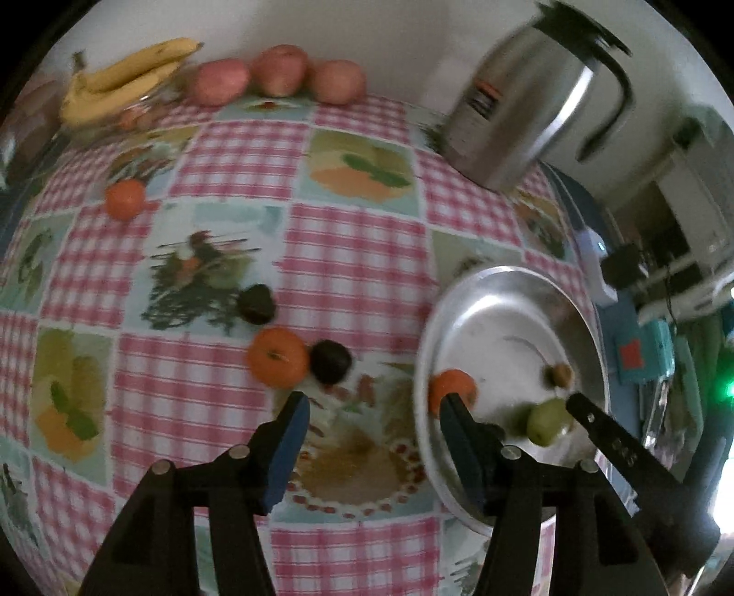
Q: the depth at the point at <313, 476>?
a: 16cm
b: 8cm
A: a
Q: From the camera, how far is the point at <228, 337>?
a: 8cm
b: 4cm
c: 17cm
A: c
Q: Where along the depth axis is the point at <553, 399>, counting from the camera?
a: 20cm
b: 44cm
c: 207cm
d: 95cm
A: a
Q: Could you estimate how far the point at <172, 400> is from the camera?
a: 7cm
b: 15cm
A: b
Q: Give me the depth of the point at <347, 439>.
a: 100cm
b: 56cm
c: 17cm
d: 31cm
A: c
Q: What's the camera's distance to the point at <392, 299>?
a: 12cm
b: 21cm
A: b
